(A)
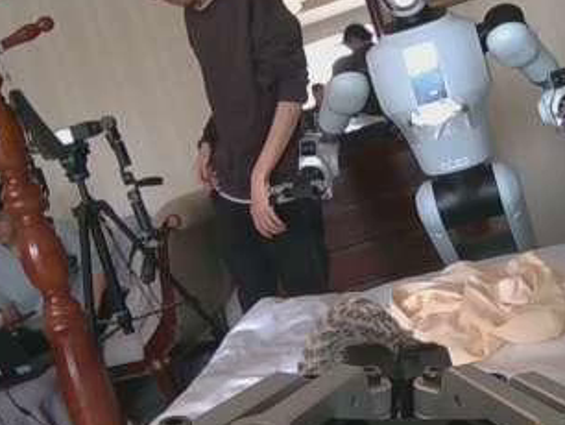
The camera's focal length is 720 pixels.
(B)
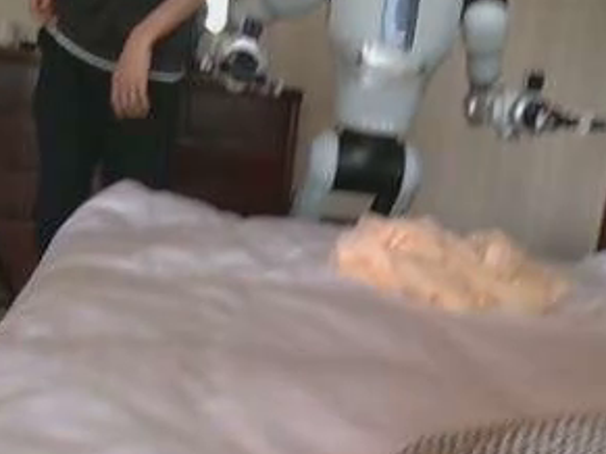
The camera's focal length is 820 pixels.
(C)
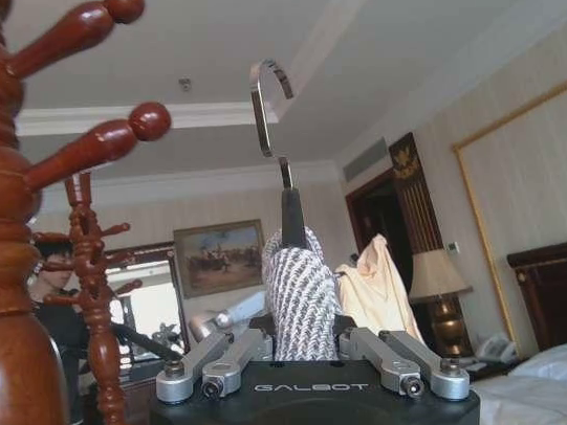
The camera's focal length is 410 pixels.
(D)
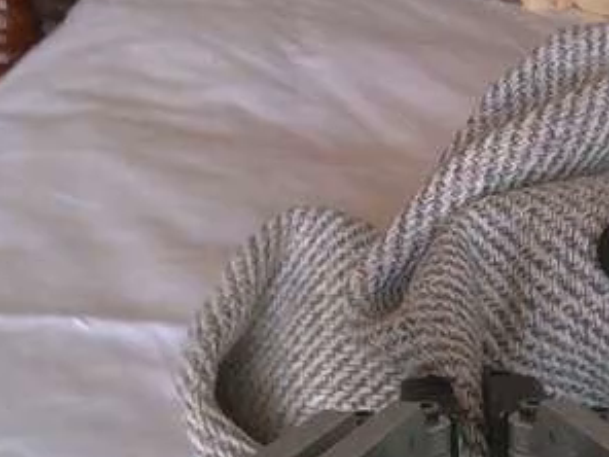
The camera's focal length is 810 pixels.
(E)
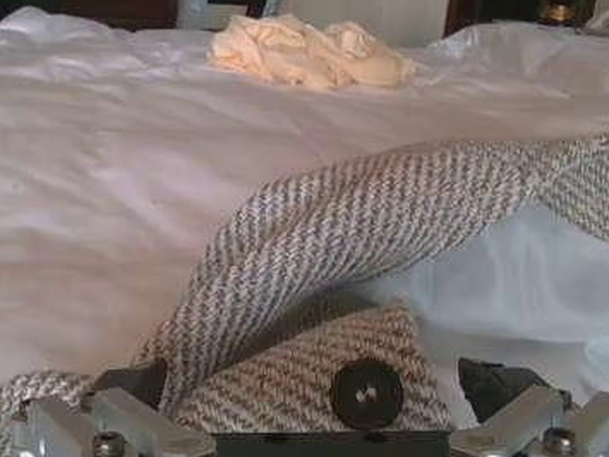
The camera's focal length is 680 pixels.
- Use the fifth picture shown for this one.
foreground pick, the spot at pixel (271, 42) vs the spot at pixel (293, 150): spot at pixel (293, 150)
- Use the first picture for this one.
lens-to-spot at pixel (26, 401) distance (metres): 2.80
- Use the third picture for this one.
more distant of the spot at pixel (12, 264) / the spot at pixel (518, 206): spot at pixel (518, 206)
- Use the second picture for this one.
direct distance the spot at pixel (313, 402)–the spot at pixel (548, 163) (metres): 3.35
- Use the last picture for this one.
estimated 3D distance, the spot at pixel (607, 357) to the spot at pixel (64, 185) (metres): 0.46
